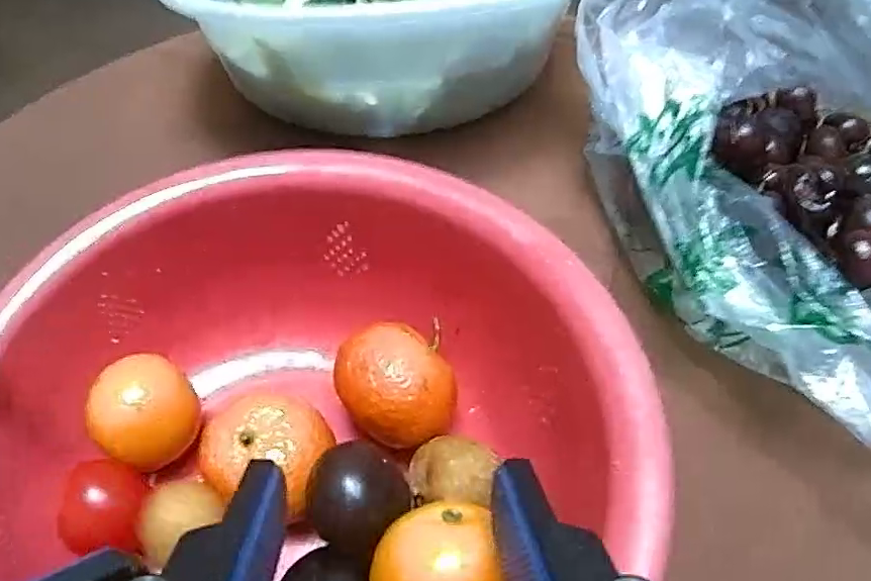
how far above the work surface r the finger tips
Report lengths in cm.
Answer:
5.6 centimetres
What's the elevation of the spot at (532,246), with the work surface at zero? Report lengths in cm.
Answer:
5.6 centimetres
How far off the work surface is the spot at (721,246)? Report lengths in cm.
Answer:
4.6 centimetres
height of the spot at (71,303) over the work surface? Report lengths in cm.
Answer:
4.7 centimetres
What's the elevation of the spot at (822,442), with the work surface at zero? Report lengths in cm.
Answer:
0.0 centimetres
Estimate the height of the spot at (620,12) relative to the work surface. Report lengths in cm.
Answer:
7.2 centimetres
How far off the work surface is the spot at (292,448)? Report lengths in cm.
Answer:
3.2 centimetres
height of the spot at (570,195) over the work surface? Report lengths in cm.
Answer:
0.0 centimetres
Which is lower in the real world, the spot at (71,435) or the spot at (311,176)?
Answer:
the spot at (71,435)
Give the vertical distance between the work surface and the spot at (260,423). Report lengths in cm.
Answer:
3.5 centimetres
